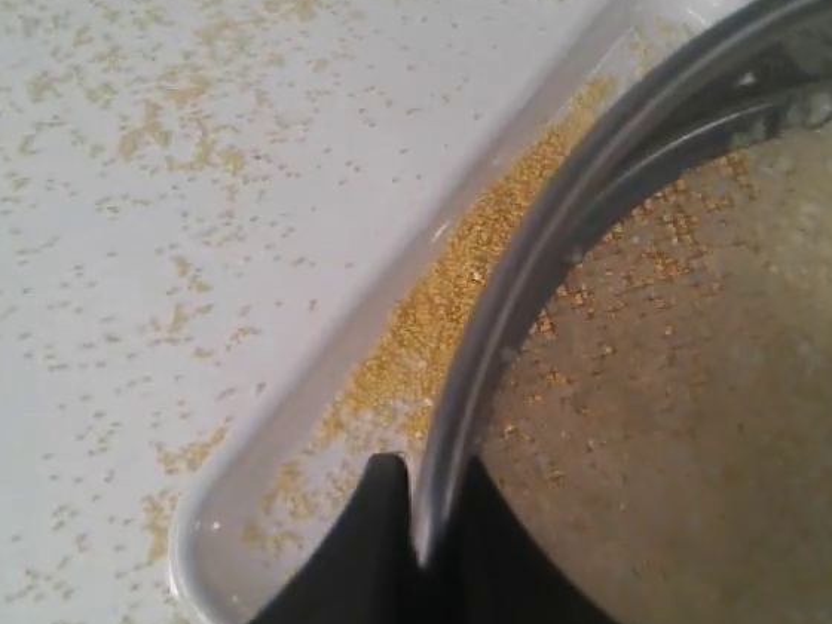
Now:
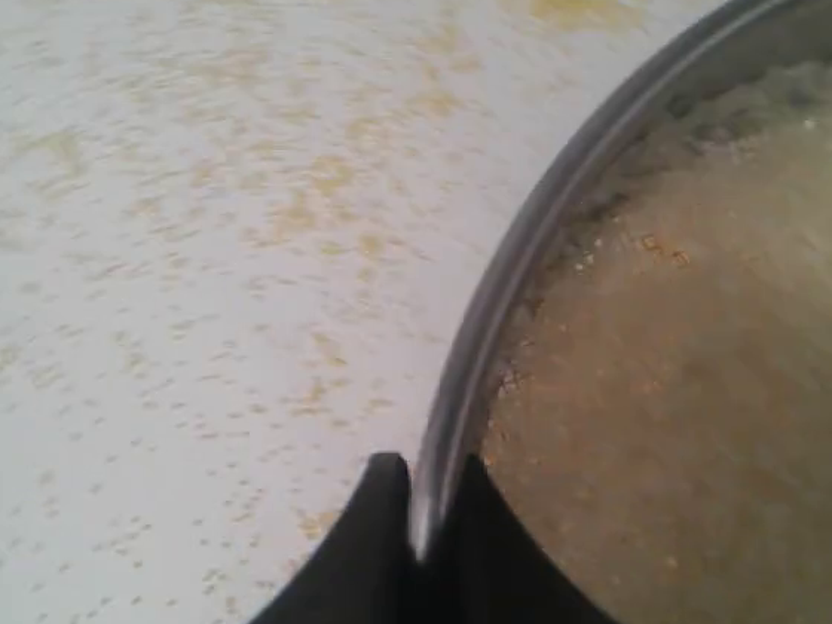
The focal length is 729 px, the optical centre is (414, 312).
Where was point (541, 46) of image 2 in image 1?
out of view
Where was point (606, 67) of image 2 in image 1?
out of view
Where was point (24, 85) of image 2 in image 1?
out of view
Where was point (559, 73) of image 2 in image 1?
out of view
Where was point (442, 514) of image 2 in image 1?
on the gripper
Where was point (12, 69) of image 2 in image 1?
out of view
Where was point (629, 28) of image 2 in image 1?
out of view
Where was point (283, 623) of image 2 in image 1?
on the gripper
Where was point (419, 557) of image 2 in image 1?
on the gripper
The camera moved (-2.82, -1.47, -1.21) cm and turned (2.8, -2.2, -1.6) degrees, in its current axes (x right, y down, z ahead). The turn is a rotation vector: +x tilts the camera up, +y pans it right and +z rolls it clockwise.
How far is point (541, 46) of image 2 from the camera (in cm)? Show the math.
Same point in image 1: out of view, so can't triangulate
Estimated depth ≈ 27.4 cm
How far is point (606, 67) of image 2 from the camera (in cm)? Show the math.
Same point in image 1: out of view, so can't triangulate
Estimated depth ≈ 27.7 cm
